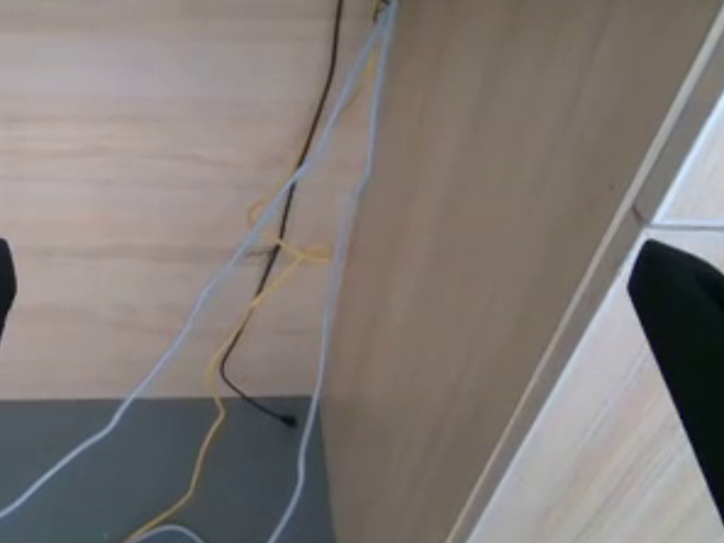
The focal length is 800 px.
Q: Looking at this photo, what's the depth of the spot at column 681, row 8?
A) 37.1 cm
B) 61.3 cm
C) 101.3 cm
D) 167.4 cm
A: A)
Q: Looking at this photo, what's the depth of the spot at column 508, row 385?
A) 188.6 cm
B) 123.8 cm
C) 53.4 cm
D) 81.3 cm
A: C)
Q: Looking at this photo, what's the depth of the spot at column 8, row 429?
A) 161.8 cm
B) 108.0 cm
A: B)
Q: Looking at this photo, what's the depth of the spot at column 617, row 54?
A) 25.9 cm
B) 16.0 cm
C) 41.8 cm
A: C)
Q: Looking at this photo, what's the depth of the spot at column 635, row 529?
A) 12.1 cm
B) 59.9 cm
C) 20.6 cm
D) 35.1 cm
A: B)
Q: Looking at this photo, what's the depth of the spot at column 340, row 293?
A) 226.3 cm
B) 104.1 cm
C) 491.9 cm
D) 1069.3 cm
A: B)
